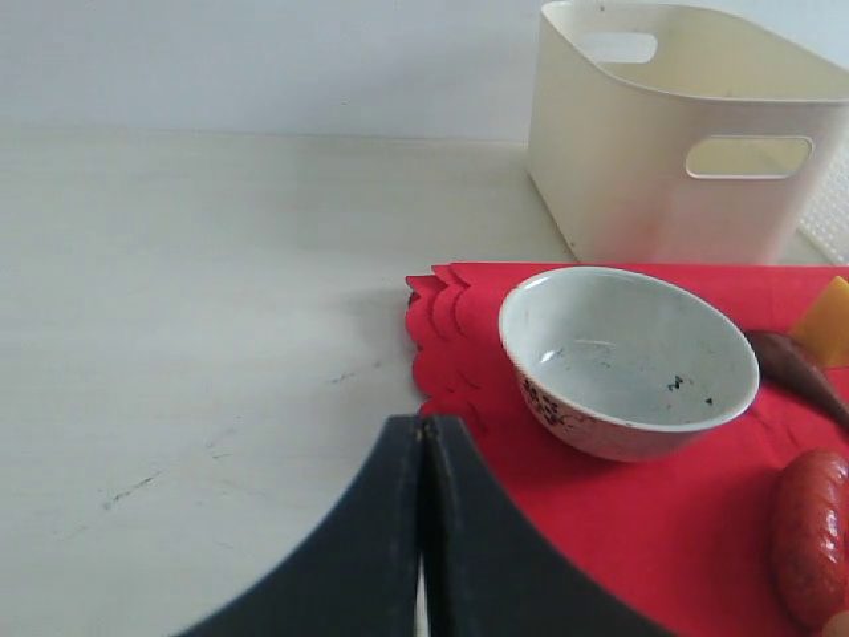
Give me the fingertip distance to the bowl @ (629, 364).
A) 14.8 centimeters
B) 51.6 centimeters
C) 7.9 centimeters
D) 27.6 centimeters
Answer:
D) 27.6 centimeters
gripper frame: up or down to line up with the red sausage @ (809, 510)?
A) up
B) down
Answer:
B) down
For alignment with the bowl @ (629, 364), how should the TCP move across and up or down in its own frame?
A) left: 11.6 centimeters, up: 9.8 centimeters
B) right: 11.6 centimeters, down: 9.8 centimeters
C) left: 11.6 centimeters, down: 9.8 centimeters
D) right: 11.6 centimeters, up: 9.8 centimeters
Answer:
B) right: 11.6 centimeters, down: 9.8 centimeters
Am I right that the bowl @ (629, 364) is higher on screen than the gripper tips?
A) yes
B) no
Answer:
A) yes
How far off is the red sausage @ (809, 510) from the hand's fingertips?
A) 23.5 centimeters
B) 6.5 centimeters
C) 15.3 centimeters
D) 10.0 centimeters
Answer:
A) 23.5 centimeters
